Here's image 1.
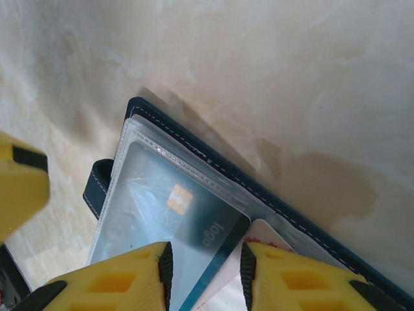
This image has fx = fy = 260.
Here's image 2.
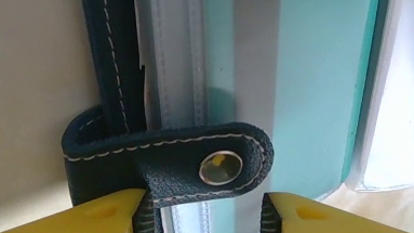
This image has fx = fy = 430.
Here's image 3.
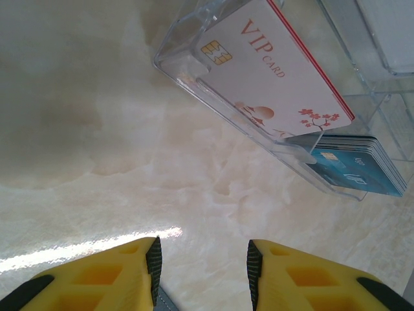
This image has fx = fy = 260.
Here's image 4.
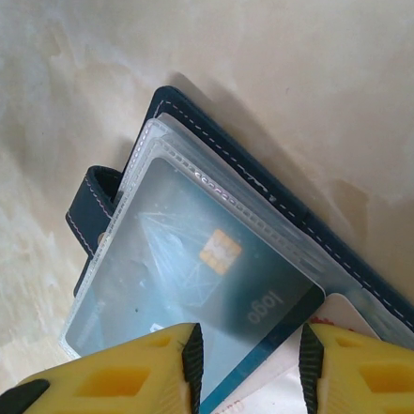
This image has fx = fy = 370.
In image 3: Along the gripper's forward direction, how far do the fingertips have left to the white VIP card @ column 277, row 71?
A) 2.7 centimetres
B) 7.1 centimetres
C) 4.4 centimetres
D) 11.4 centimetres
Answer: C) 4.4 centimetres
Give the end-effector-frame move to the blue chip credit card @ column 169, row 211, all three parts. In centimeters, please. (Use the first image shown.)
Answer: Left by 1.5 centimetres, up by 1.0 centimetres, forward by 1.2 centimetres.
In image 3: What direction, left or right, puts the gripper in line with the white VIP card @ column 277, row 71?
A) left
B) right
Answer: B) right
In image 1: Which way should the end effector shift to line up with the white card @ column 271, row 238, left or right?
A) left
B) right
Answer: B) right
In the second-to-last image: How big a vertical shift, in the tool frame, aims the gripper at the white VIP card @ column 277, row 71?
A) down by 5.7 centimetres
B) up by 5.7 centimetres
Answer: B) up by 5.7 centimetres
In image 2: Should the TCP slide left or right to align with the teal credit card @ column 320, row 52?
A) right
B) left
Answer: A) right
